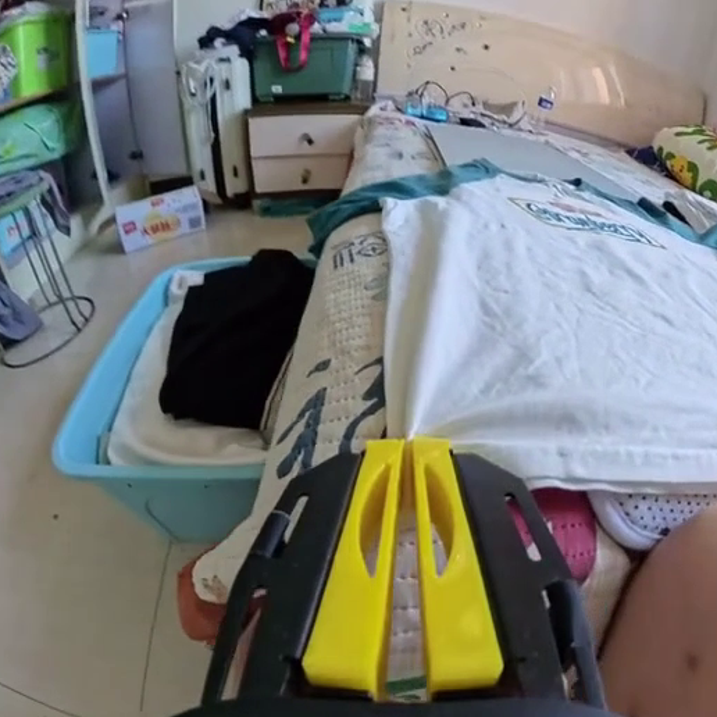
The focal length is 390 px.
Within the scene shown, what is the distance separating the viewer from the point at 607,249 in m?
0.36

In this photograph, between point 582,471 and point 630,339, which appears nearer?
point 582,471

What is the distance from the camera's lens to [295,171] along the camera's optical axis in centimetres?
167.0

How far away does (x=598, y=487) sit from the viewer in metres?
0.14

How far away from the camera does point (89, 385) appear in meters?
0.53

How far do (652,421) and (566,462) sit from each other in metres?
0.07

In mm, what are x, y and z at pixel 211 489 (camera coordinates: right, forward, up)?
(-175, 422, -146)

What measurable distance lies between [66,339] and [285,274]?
958 mm

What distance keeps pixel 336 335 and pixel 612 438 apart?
178 millimetres

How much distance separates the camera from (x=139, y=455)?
1.536ft

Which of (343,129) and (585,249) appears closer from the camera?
(585,249)

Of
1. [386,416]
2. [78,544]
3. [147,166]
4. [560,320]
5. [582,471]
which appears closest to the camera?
[582,471]

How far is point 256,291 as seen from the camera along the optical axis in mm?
658

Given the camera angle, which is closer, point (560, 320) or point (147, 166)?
point (560, 320)

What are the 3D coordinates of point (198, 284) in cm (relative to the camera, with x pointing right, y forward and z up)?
(-31.3, 73.7, 15.2)

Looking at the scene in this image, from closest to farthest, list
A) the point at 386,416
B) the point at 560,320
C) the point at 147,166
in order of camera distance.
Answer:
1. the point at 386,416
2. the point at 560,320
3. the point at 147,166

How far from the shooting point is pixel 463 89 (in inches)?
68.50

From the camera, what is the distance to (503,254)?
32.0 centimetres

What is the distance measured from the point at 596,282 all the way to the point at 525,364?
0.16 metres

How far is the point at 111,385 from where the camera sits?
585mm

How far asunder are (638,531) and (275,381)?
47.3 cm

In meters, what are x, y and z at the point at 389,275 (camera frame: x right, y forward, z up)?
(0.023, 0.300, 0.064)

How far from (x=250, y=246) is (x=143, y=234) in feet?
1.70
